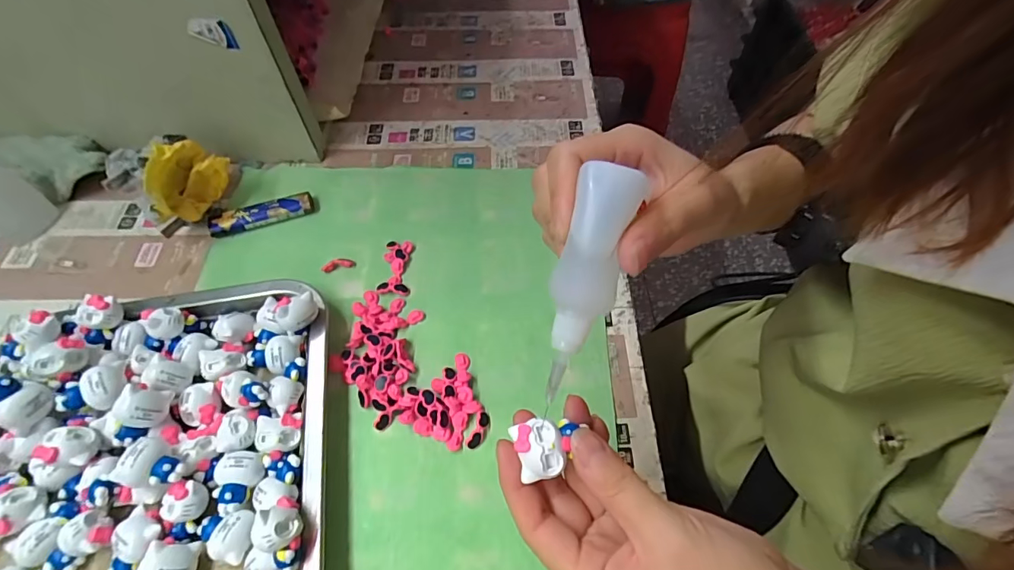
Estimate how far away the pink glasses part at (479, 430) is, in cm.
28.4
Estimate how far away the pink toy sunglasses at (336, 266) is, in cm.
35.0
